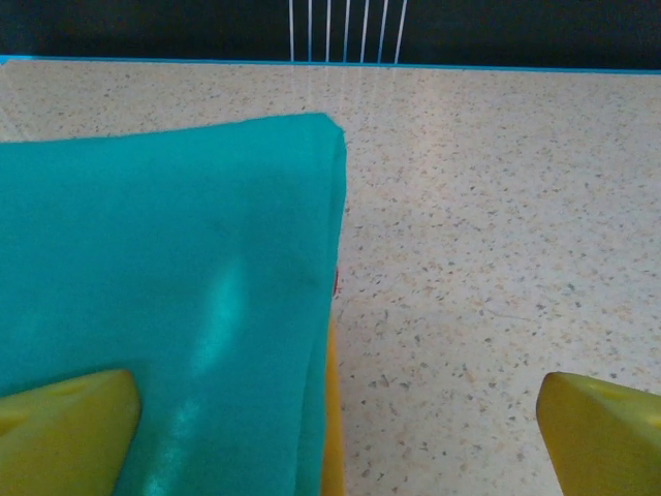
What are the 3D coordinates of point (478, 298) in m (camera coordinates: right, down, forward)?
(0.081, 0.028, 0.219)

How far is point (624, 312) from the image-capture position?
21.6 cm

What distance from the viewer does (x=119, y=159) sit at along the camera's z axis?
12.1cm

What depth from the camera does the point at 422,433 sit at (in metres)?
0.171

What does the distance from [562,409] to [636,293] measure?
0.617 ft

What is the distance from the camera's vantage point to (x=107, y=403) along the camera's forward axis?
3.26 inches

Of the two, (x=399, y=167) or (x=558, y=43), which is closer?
(x=399, y=167)

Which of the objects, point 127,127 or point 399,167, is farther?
point 127,127

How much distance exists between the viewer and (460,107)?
1.156ft

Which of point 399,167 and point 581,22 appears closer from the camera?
point 399,167

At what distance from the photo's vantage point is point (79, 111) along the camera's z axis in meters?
0.326

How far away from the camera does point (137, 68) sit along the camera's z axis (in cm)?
37.8

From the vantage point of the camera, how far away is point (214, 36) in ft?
1.321

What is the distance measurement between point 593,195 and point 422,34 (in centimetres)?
24.2

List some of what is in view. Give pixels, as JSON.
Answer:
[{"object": "yellow shirt", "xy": [334, 455]}]

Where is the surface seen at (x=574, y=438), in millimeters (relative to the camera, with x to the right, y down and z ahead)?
(49, 38, 80)

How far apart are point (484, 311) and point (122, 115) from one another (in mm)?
309

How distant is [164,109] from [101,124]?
0.163 ft
